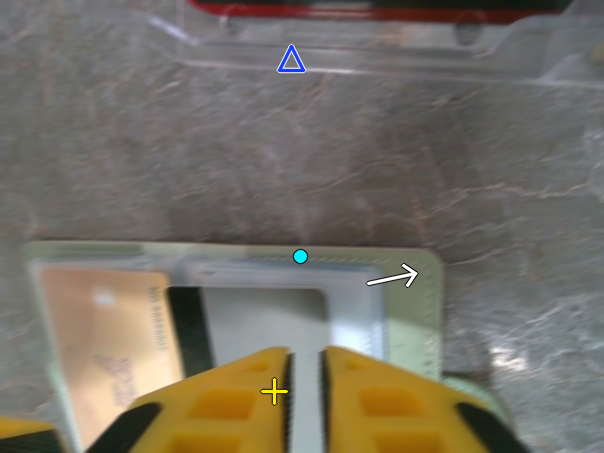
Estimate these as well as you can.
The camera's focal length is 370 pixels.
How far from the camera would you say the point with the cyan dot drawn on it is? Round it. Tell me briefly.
Approximately 5 inches.
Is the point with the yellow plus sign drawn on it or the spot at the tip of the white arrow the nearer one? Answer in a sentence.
The point with the yellow plus sign drawn on it is the nearer one.
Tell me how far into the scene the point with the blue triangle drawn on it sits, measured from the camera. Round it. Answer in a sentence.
The point with the blue triangle drawn on it sits about 4 inches away.
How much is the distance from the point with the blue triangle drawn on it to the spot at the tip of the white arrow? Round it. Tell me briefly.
approx 3 inches
